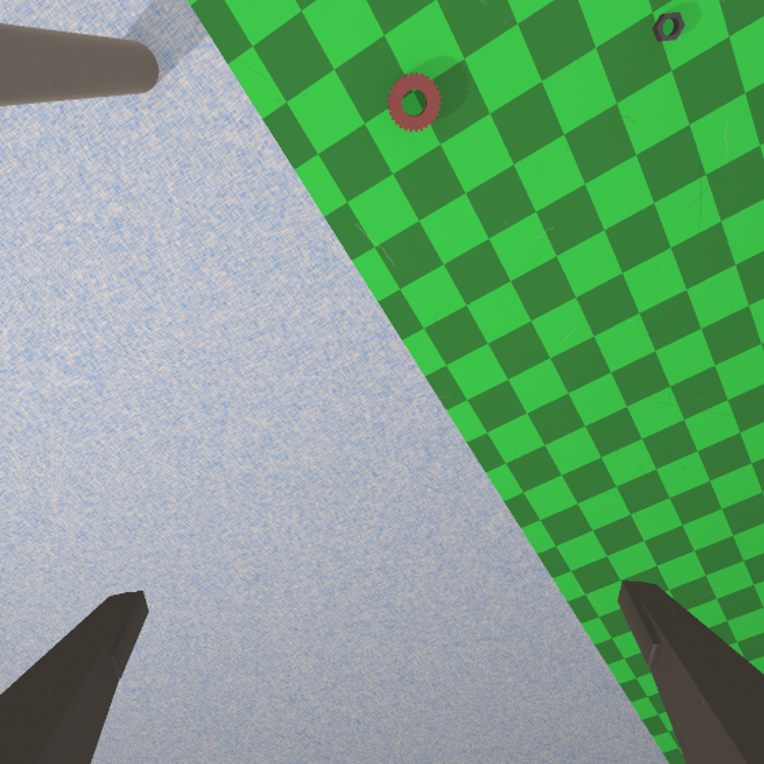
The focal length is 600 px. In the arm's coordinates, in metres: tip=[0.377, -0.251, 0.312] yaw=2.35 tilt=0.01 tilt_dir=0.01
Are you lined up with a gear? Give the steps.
Gear: at (424, 113)
Spot straight below the gripper: (379, 224)
Error right in the picture: about 0.026 m
Error up in the picture: about 0.064 m
Picture right, in the arm's axes = (cos(yaw), sin(yaw)) = (cos(2.35), sin(2.35)) = (-0.703, 0.711)
Picture up, in the arm's axes = (-sin(yaw), cos(yaw)) = (-0.711, -0.703)
Move = error right * picture right + error up * picture up = 0.026 * (-0.703, 0.711) + 0.064 * (-0.711, -0.703) = (-0.064, -0.027) m
Goal = tip + move = (0.377, -0.251) + (-0.064, -0.027) = (0.313, -0.278) m
Length of the move = sqrt((-0.064)^2 + (-0.027)^2) = 0.069 m
Lined up (within 0.02 m)? 0.069 >= 0.02, so no
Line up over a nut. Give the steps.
Nut: at (676, 30)
Spot straight below the gripper: (379, 224)
Error right in the picture: about 0.161 m
Error up in the picture: about 0.102 m
Picture right, in the arm's axes = (cos(yaw), sin(yaw)) = (cos(2.35), sin(2.35)) = (-0.703, 0.711)
Picture up, in the arm's axes = (-sin(yaw), cos(yaw)) = (-0.711, -0.703)
Move = error right * picture right + error up * picture up = 0.161 * (-0.703, 0.711) + 0.102 * (-0.711, -0.703) = (-0.186, 0.043) m
Goal = tip + move = (0.377, -0.251) + (-0.186, 0.043) = (0.191, -0.208) m
Length of the move = sqrt((-0.186)^2 + 0.043^2) = 0.191 m
Lined up to begin with (within 0.02 m)? 0.191 >= 0.02, so no
